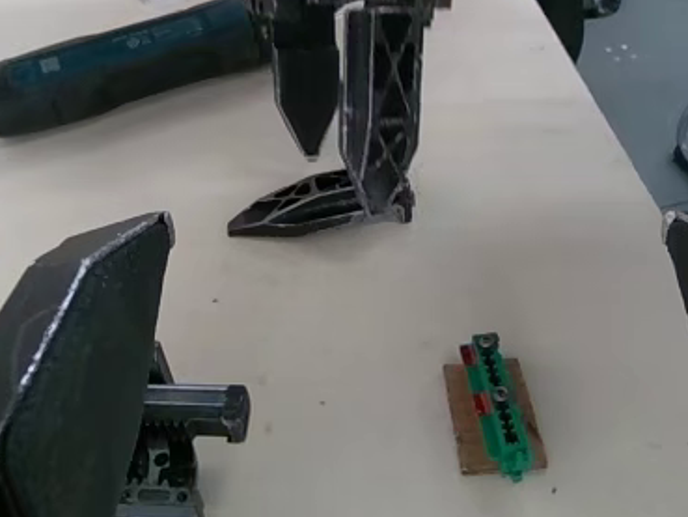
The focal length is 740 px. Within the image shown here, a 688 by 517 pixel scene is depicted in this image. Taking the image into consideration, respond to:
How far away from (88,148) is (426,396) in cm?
20.2

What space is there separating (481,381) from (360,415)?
42mm

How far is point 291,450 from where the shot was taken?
0.809 feet

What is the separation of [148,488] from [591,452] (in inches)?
5.49

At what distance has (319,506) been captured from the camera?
23.4cm

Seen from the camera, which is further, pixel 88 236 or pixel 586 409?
pixel 586 409

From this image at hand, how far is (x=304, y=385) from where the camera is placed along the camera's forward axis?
26.2 cm

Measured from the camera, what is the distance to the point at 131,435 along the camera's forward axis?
8.5 centimetres

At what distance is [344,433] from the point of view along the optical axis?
0.819 feet

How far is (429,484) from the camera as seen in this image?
237mm

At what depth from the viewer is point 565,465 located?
23.8 cm

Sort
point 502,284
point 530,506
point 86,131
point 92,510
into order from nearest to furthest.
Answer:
point 92,510
point 530,506
point 502,284
point 86,131

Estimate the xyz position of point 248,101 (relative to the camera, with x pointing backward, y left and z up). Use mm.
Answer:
(-368, 48, 79)

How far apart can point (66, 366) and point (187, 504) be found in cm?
11.8

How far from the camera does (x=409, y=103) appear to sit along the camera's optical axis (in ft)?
0.82

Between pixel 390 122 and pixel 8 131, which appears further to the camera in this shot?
pixel 8 131

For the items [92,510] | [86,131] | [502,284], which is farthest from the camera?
[86,131]

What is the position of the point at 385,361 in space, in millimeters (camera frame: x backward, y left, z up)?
(-267, -15, -36)

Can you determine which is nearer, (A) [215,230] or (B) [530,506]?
(B) [530,506]

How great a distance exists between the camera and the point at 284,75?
0.29 m

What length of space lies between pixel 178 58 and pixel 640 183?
22.4 centimetres

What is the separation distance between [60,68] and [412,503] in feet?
0.81

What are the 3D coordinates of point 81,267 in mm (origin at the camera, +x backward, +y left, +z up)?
(-75, 26, -1)
